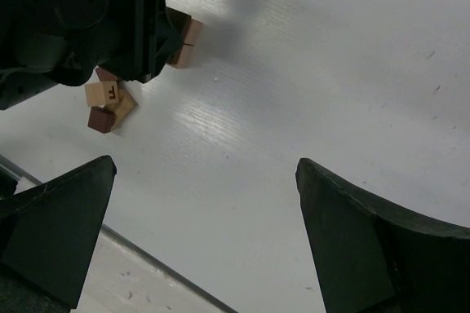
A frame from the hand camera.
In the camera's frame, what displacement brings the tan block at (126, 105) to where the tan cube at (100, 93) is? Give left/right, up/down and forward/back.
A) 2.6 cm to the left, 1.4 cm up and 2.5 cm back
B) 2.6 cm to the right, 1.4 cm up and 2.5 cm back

A)

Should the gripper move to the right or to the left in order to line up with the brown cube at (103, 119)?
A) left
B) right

A)

